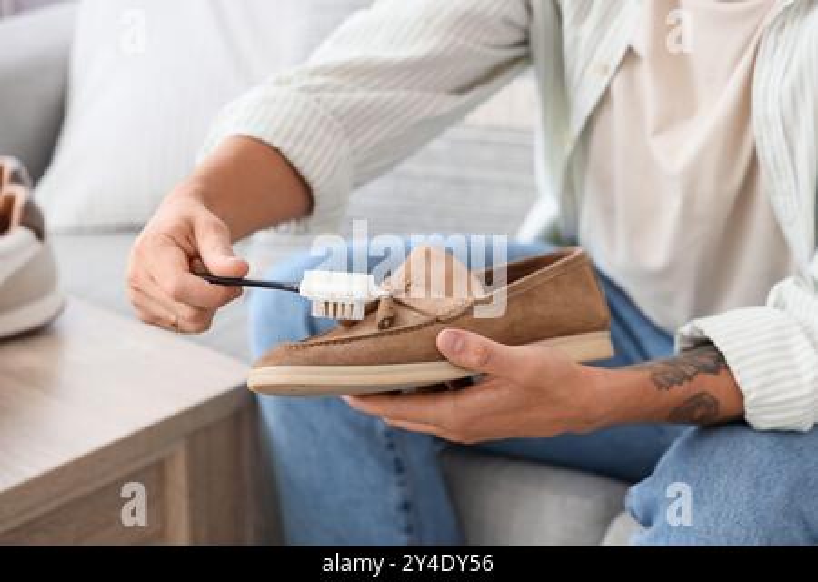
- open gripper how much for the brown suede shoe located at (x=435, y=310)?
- Roughly 0.11 m.
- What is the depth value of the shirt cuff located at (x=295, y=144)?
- Estimated at 1.54 m.
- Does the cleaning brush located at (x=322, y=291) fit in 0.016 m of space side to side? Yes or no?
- no
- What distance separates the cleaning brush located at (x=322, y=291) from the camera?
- I'd estimate 1.31 m.
